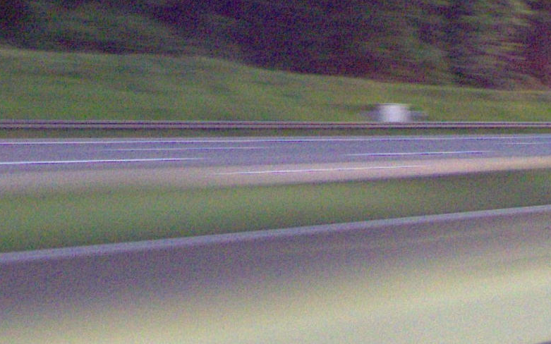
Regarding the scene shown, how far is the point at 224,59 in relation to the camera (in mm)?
44823

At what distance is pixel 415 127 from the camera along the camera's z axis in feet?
128

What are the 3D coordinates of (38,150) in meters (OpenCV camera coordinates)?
(-7.15, -0.61, 20.49)

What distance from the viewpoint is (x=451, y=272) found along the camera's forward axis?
441 cm

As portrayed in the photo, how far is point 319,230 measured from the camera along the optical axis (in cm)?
398

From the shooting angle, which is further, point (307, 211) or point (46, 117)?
point (46, 117)

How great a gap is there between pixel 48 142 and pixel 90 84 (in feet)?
28.0

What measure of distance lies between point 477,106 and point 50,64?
90.7 feet

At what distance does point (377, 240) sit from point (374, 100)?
38.8 metres

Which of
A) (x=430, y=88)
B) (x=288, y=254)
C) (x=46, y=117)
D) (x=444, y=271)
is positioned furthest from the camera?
(x=430, y=88)

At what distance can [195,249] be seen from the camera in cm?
343

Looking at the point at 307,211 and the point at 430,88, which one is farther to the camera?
the point at 430,88

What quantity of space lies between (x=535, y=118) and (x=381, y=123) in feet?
51.9

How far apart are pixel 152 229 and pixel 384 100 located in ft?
131

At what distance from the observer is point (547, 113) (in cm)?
4935

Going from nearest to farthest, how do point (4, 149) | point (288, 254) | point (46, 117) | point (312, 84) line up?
point (288, 254), point (4, 149), point (46, 117), point (312, 84)

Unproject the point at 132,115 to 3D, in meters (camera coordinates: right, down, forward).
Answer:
(-6.43, -2.42, 30.74)

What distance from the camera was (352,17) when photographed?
4695 cm

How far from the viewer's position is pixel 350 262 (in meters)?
3.98

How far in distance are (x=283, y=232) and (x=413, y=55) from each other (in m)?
51.4

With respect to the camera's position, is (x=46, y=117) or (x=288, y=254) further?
(x=46, y=117)

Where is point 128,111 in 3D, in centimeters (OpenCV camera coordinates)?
(-669, -265, 3102)

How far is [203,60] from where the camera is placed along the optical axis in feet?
125
